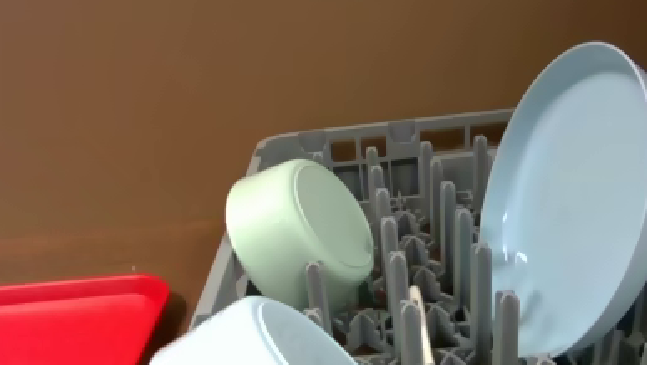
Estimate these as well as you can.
Which one is closer to the lens, the spot at x=378, y=325 or the spot at x=316, y=71, in this image?
Answer: spot at x=378, y=325
Which one is closer to the lens, the spot at x=263, y=46 or the spot at x=606, y=257, in this image?
Answer: spot at x=606, y=257
Which one is closer to the lens, the spot at x=74, y=101 or the spot at x=259, y=265, in this image?
Answer: spot at x=259, y=265
Check whether the distance from the camera to the spot at x=176, y=196 exceeds 39 cm. Reply YES or NO.
Answer: YES.
Find the distance between the spot at x=378, y=325 and the spot at x=316, y=71. Use cm. Just the number.
Answer: 28.7
Not the pixel distance, the real one: how far is the spot at x=74, y=101 from the spot at x=259, y=265 (cm)? Just the number.
Answer: 36.1
